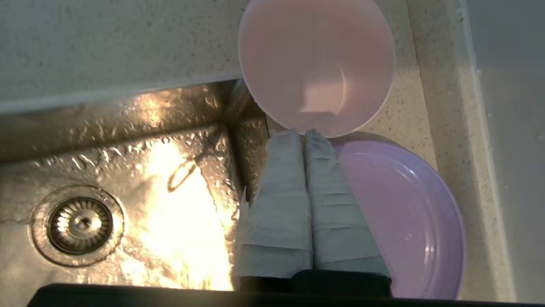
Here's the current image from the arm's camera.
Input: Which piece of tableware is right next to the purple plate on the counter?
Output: A pink bowl is right next to the purple plate.
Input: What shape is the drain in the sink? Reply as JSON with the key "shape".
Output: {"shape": "round"}
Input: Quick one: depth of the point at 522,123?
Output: 8.8 inches
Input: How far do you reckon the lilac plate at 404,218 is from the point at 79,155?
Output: 17.9 inches
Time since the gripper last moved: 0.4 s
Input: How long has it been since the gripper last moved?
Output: It has been 0.4 s since the gripper last moved.
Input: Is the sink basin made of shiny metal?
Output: Yes, the sink basin is shiny metal.
